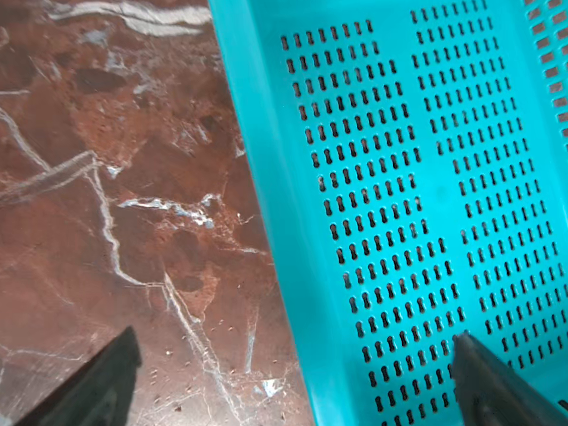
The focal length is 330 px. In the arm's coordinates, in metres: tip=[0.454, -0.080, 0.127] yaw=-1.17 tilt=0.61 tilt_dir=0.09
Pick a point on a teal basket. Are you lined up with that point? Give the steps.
Teal basket: pixel (493, 43)
Spot straight below the gripper: (250, 275)
Error right in the image ≈ 0.183 m
Error up in the image ≈ 0.155 m
Image right, in the arm's axes = (cos(yaw), sin(yaw)) = (cos(-1.17), sin(-1.17)) = (0.390, -0.921)
Image up, in the arm's axes = (-sin(yaw), cos(yaw)) = (0.921, 0.390)
Move = error right · image right + error up · image up = 0.183 · (0.390, -0.921) + 0.155 · (0.921, 0.390) = (0.214, -0.108) m
Target = tip + move = (0.454, -0.080) + (0.214, -0.108) = (0.668, -0.188) m
Length of the move = √(0.214² + (-0.108)²) = 0.240 m
Lined up (within 0.02 m)? 0.240 ≥ 0.02, so no
